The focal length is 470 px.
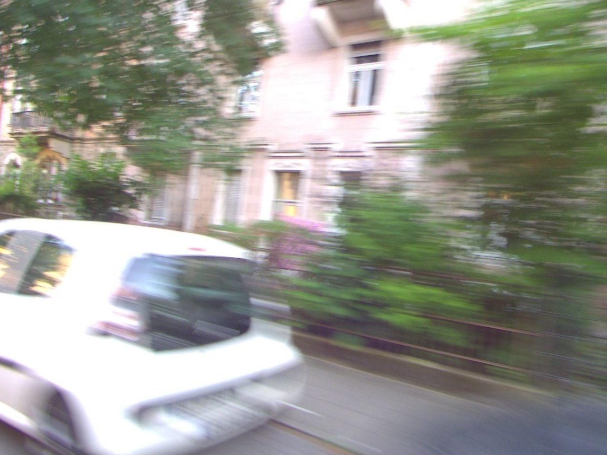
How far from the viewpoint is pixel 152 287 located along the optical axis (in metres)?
2.83

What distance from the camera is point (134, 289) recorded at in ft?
8.91

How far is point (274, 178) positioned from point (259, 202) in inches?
33.1

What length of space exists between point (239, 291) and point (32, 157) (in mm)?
19855

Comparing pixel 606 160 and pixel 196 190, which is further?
pixel 196 190

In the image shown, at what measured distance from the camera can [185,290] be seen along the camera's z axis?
4.22 meters

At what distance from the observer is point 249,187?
592 inches

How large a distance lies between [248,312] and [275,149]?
1144cm

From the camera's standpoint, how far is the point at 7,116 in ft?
84.2

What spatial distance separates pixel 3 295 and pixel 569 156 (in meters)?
4.57

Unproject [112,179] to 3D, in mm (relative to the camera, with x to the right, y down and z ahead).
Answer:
(-6390, -1513, 16501)

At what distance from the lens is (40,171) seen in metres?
23.3

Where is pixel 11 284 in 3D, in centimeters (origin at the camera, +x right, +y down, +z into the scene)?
(-178, 35, 303)

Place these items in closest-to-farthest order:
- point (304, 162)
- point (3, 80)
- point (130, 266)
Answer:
point (130, 266)
point (3, 80)
point (304, 162)

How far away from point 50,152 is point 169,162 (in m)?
17.5

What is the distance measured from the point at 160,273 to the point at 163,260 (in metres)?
0.11

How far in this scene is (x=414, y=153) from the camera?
5.70 metres

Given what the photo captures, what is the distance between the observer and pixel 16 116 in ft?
73.9

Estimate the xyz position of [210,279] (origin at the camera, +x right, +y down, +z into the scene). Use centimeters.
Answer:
(-60, 32, 305)

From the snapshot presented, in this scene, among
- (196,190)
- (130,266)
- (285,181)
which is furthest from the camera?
(196,190)

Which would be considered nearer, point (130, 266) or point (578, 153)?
point (130, 266)

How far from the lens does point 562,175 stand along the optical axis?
12.6 ft

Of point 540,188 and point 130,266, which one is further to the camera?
point 540,188
